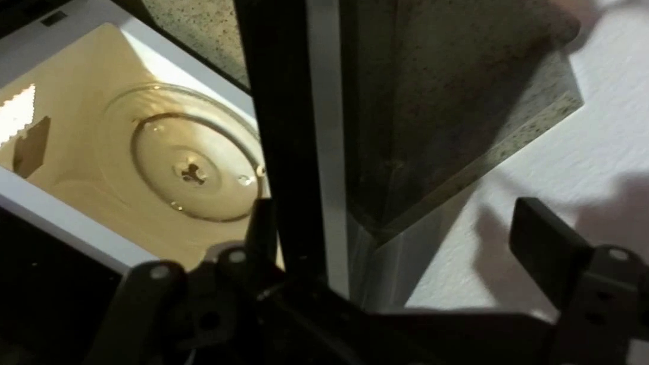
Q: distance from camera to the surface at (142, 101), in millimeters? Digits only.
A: 527
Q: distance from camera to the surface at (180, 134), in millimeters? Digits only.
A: 549
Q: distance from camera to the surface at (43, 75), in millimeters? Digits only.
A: 405
